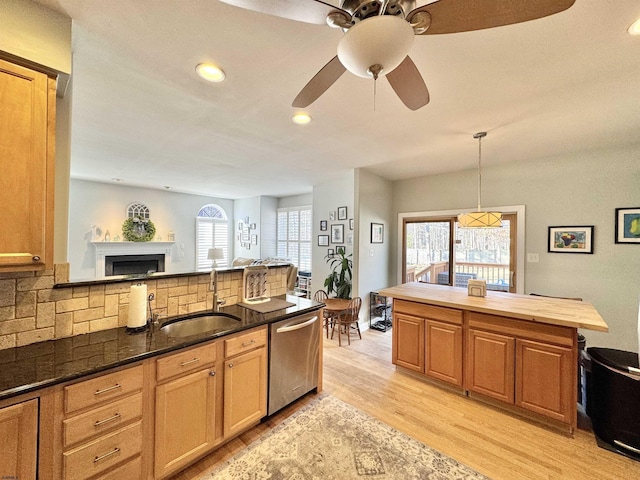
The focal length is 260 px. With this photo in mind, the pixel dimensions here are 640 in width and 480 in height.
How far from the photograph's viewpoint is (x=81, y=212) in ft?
18.3

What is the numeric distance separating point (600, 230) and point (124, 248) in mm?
8694

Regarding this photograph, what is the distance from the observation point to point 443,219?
4.66m

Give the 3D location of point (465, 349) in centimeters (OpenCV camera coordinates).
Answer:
(142, 107, 251)

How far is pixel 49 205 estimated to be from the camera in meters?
1.34

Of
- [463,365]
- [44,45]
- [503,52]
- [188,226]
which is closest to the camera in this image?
[44,45]

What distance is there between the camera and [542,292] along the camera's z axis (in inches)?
147

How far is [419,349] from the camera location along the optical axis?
2.81m

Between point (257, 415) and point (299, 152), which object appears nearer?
point (257, 415)

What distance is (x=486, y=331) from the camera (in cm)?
239

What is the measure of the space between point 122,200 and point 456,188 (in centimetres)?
725

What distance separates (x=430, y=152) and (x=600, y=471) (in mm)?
3301

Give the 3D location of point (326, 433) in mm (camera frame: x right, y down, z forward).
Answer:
(52, 1543, 2049)

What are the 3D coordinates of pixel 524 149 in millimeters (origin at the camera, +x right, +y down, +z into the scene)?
(2690, -1191, 3381)

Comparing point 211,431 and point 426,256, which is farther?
point 426,256

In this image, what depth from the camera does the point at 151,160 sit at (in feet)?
13.4

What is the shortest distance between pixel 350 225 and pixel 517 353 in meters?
3.15

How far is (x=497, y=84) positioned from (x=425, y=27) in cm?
125

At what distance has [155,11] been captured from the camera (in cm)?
135

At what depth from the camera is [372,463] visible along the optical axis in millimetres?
1783

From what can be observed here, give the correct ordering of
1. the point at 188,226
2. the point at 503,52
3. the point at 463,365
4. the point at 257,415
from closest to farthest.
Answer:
the point at 503,52 → the point at 257,415 → the point at 463,365 → the point at 188,226

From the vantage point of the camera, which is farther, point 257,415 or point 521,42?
point 257,415

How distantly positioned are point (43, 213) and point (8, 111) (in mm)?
491
